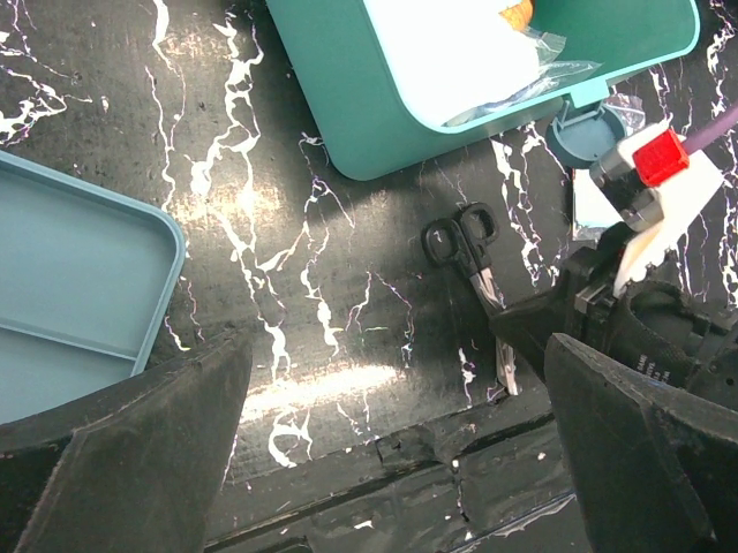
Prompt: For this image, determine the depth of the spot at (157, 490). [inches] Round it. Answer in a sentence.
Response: Measured from the camera, the spot at (157, 490) is 4 in away.

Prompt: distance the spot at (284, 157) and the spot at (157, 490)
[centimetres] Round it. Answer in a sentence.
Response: The actual distance between the spot at (284, 157) and the spot at (157, 490) is close to 25 cm.

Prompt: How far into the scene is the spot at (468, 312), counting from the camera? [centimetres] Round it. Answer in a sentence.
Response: The spot at (468, 312) sits 36 cm from the camera.

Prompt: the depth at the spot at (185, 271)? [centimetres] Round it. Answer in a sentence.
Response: Along the camera's viewing axis, the spot at (185, 271) is 30 cm out.

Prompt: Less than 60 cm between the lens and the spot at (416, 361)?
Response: yes

